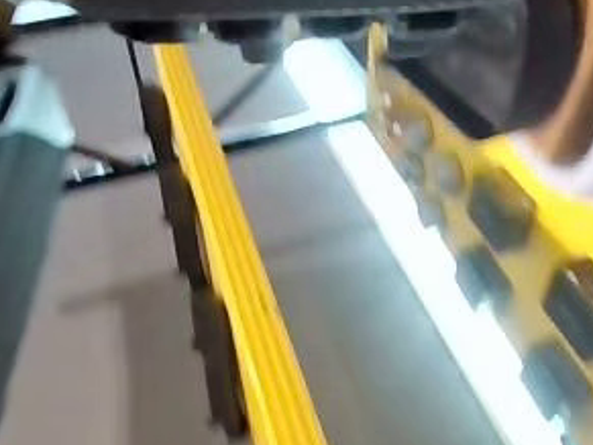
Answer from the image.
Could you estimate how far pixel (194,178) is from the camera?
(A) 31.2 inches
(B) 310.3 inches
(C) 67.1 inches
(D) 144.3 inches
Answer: A
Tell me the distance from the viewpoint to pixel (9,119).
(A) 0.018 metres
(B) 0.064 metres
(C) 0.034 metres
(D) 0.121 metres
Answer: B
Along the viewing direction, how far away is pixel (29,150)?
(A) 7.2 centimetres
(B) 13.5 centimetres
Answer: A
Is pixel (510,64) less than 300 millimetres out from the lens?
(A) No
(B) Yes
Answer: A
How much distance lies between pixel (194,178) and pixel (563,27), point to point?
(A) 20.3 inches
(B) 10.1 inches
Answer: A
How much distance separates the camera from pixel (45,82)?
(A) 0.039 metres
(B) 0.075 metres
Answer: B
